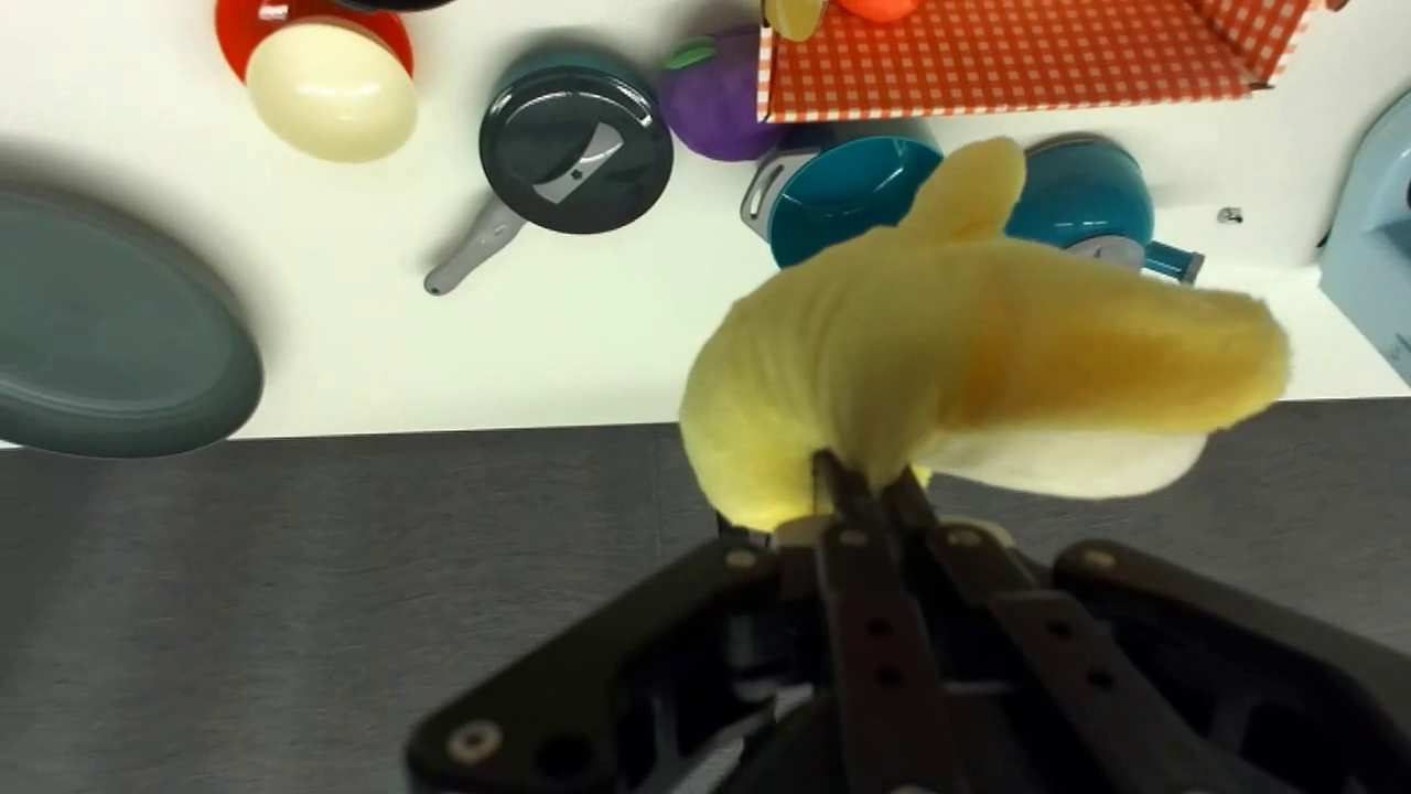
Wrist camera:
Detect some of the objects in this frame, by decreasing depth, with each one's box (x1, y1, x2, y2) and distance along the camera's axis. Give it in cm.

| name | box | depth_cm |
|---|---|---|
| dark toy frying pan | [0, 182, 263, 458] | 57.0 |
| teal toy pot | [741, 119, 943, 268] | 53.7 |
| teal toy pot | [1005, 136, 1204, 283] | 51.8 |
| teal toy pot | [423, 43, 675, 296] | 46.4 |
| purple toy eggplant | [659, 26, 788, 162] | 43.1 |
| red checkered box | [758, 0, 1323, 122] | 41.7 |

